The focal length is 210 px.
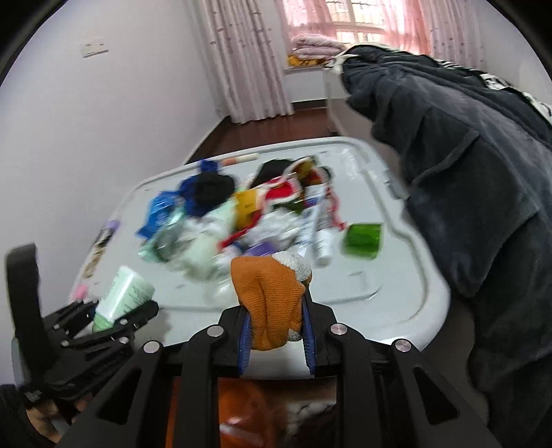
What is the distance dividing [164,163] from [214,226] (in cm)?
101.4

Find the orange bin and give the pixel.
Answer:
(241, 414)

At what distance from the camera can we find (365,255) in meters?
0.233

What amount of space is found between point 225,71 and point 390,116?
5.803 feet

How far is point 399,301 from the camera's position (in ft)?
0.614

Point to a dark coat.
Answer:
(465,190)

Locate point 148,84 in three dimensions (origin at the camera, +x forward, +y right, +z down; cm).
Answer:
(76.2, -71.0, -84.4)

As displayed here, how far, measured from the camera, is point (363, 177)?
331 mm

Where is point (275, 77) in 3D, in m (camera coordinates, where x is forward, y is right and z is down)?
(1.434, -0.027, -1.387)

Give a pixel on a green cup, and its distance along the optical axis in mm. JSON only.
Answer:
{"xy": [362, 240], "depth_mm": 226}

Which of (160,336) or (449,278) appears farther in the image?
(160,336)

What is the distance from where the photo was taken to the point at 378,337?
0.548 feet

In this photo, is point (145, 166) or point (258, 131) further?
point (258, 131)

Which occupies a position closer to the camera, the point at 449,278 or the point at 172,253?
the point at 449,278

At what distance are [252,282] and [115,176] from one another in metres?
0.921

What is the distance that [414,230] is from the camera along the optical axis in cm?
22.9

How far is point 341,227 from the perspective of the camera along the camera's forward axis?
0.872 ft

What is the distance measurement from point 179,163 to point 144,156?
0.332 m

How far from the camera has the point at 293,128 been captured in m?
1.507

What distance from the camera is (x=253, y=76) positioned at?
1424 mm
